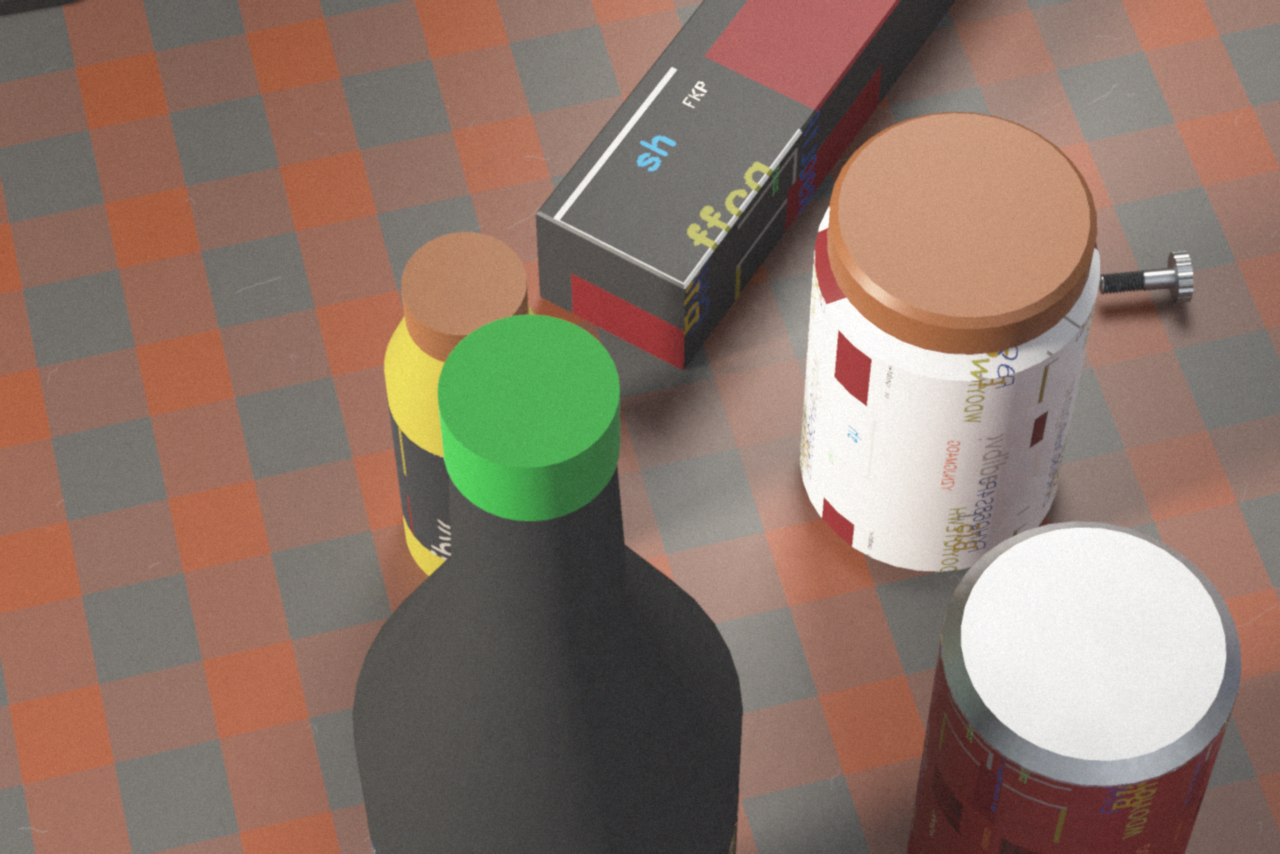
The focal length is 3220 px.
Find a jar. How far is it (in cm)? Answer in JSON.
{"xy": [946, 338], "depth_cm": 76.3}
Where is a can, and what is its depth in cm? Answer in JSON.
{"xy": [1075, 698], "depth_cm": 70.0}
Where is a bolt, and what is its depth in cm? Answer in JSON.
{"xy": [1155, 279], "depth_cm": 89.6}
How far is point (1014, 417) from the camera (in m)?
0.79
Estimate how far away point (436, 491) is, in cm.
81.4
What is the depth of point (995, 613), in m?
0.71
